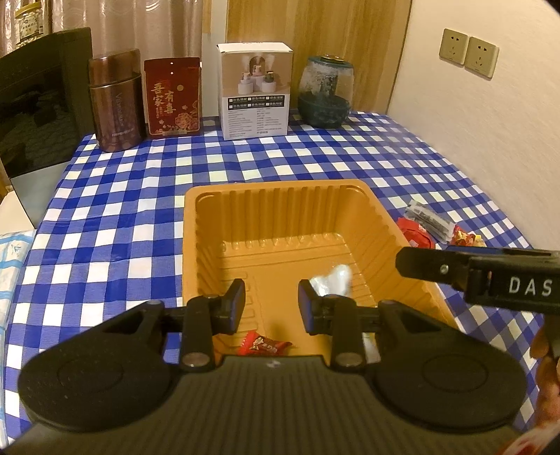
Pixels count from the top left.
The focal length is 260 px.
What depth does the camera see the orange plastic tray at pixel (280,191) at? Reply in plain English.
That's 27.8cm.

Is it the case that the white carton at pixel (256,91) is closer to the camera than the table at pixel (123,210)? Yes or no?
no

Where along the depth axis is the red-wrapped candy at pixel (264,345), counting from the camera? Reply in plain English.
Close to 21.1cm.

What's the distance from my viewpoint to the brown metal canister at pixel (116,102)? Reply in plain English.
Depth: 36.8cm.

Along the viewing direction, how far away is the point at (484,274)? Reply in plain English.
Looks like 9.7cm.

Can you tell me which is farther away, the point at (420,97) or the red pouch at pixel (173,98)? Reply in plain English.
The point at (420,97), by depth.

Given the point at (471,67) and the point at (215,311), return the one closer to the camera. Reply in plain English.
The closer one is the point at (215,311).

